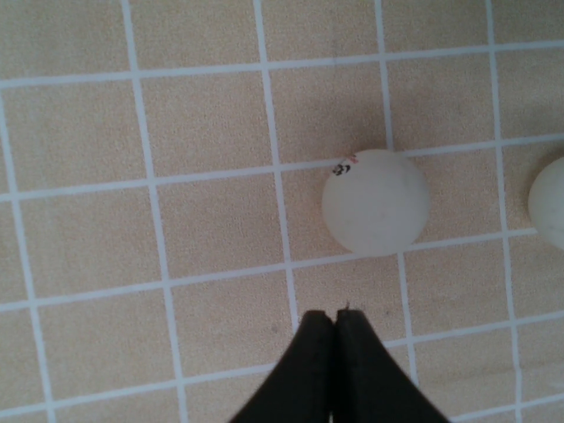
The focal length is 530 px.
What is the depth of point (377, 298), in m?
0.220
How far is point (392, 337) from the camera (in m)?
0.222
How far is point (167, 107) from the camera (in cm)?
19.7
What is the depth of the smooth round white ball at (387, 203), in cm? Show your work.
Physical span ≈ 3.8 cm
Edges: (322, 203), (429, 203)
Span in pixels = 429 − 322 = 107 px
Depth = focal length × physical span ÷ span in pixels = 530 × 3.8 ÷ 107 = 18.8 cm
